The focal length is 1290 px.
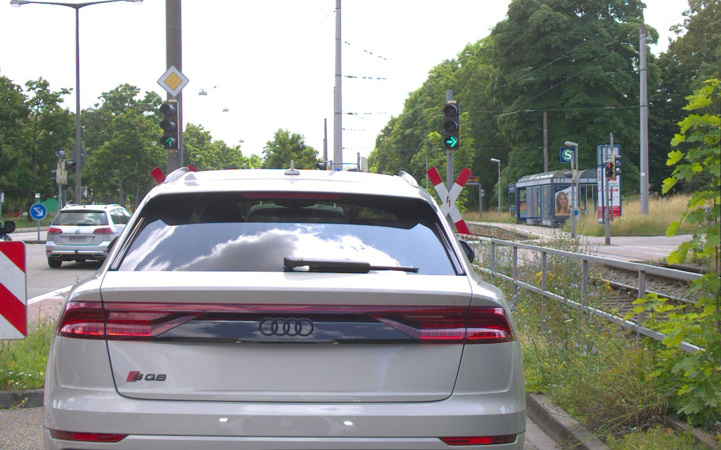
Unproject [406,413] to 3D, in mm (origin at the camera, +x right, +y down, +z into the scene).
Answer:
(175, 698, 4666)

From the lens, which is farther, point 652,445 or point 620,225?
point 620,225

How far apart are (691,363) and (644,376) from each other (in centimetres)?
30

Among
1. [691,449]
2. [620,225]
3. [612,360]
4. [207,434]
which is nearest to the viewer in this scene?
[207,434]

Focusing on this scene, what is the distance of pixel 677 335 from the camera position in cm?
831

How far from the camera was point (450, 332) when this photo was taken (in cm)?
488

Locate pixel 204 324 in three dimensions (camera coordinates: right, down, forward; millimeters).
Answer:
(-572, 382, 4774)

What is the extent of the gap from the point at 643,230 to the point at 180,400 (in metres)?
48.6

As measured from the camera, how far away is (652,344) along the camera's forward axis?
875 centimetres

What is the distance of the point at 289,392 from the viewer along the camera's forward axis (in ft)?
15.4

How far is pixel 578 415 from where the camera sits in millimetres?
8441

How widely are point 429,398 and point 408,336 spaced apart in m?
0.24

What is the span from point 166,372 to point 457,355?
1.07 meters

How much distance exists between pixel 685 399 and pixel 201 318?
4.05 metres

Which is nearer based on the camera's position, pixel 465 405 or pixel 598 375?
pixel 465 405

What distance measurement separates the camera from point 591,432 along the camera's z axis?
8008 mm

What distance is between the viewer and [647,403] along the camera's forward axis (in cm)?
778

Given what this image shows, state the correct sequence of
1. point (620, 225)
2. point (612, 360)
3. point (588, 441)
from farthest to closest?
point (620, 225) > point (612, 360) > point (588, 441)

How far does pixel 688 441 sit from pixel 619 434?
1.66 feet

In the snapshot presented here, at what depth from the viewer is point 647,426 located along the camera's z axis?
25.5 ft

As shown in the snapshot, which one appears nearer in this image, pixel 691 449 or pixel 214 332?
pixel 214 332

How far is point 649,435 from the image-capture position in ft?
24.8

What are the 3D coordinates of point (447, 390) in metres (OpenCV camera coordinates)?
(0.33, 0.62, 4.75)
